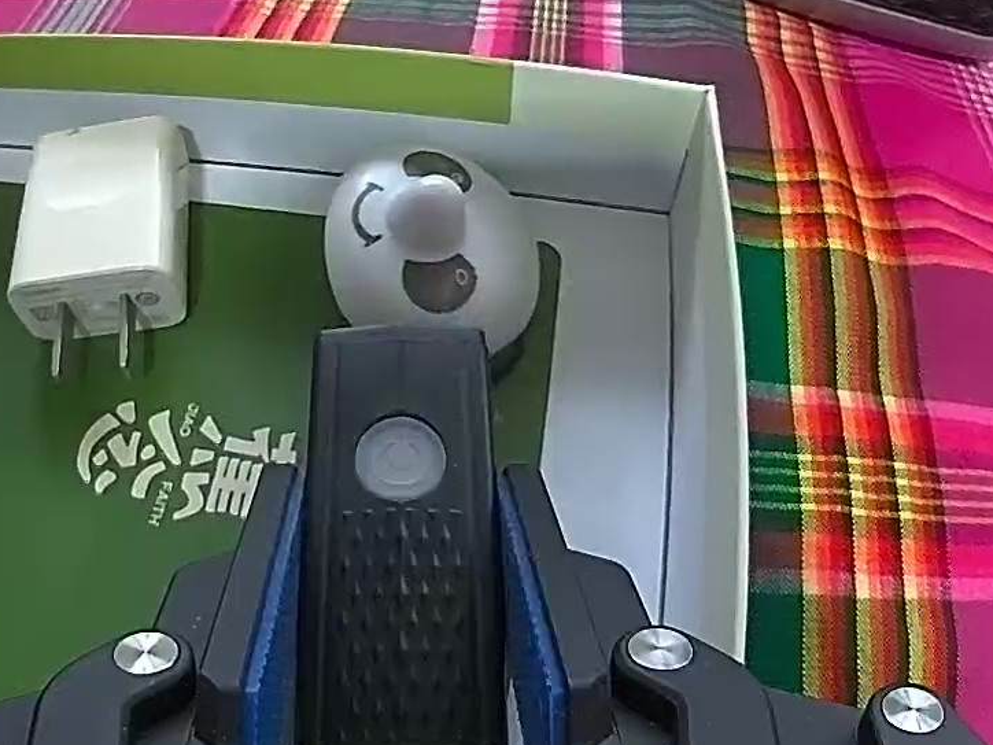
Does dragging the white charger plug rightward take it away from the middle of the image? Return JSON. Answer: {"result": "no"}
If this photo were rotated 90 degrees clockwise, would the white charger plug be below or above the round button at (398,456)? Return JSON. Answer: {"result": "above"}
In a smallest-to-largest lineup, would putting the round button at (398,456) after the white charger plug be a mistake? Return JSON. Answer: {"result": "yes"}
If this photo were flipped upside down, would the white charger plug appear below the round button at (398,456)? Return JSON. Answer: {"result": "yes"}
